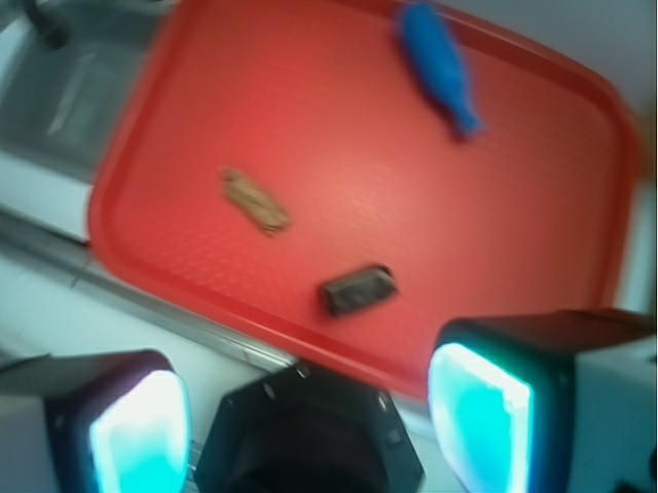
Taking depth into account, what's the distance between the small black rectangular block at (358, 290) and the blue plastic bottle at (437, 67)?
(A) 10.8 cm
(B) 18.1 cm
(B)

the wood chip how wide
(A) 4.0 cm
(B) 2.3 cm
(B)

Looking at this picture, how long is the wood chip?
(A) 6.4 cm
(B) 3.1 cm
(A)

